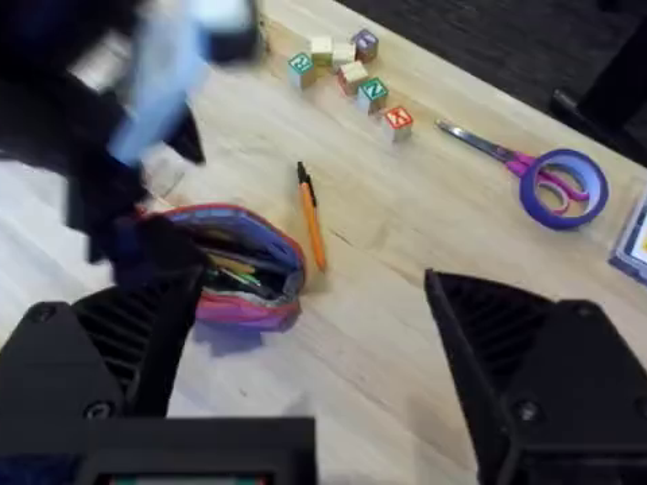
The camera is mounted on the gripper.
The camera is separated from pixel <463, 112> by 0.67 m.
Measured from the camera, the closer of pixel <157, 256> and pixel <220, 239> is pixel <157, 256>.
Pixel <441, 55> sits 1.87 m from the camera.
